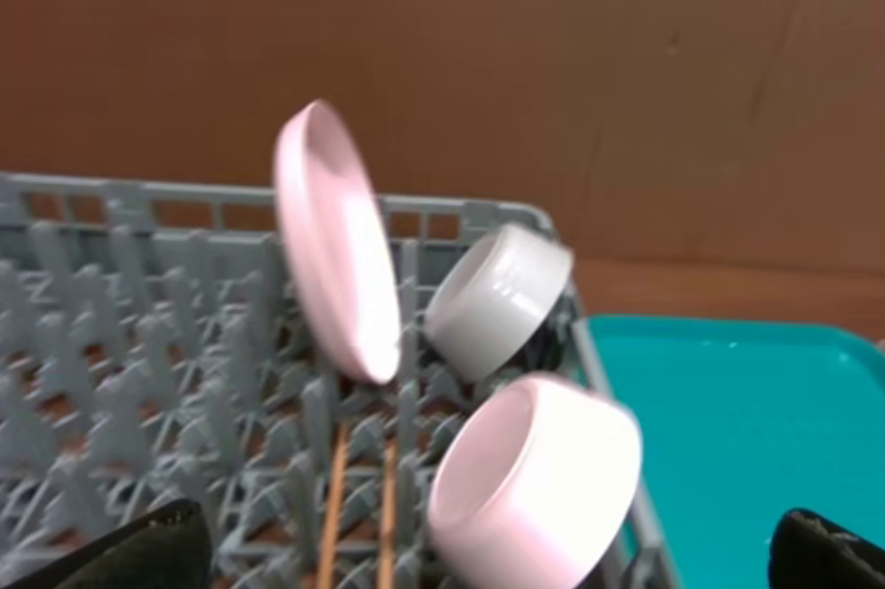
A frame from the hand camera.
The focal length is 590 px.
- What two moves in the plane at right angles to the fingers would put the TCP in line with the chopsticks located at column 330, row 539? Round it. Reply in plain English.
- The offset is 9 centimeters left and 18 centimeters down.
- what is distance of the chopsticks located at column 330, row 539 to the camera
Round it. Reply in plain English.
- Close to 33 centimeters.
